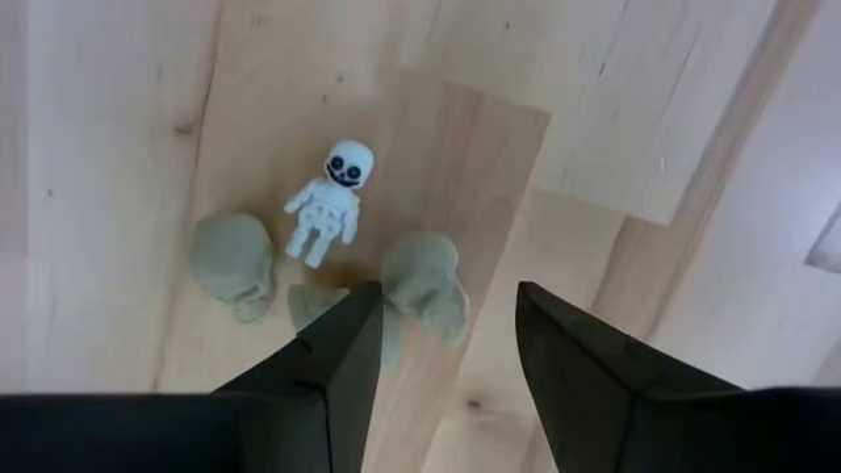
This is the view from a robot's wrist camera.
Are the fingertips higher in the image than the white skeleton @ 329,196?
No.

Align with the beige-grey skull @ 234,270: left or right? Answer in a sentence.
The lateral correction needed for the beige-grey skull @ 234,270 is to the left.

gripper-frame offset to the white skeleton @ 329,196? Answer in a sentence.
Along the gripper's own axes, the white skeleton @ 329,196 is offset from the fingertips by 1.3 inches left, 1.1 inches up and 0.3 inches forward.

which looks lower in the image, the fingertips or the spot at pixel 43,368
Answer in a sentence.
The spot at pixel 43,368 is lower in the image.

